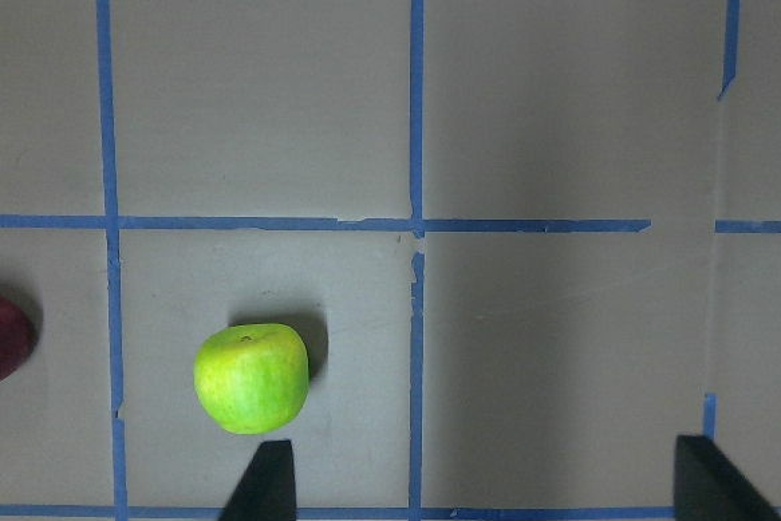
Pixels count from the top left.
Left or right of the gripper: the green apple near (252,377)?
Left
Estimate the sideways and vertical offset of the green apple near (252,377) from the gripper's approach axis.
5.5 inches to the left, then 3.0 inches down
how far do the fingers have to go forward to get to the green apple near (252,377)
10.4 inches
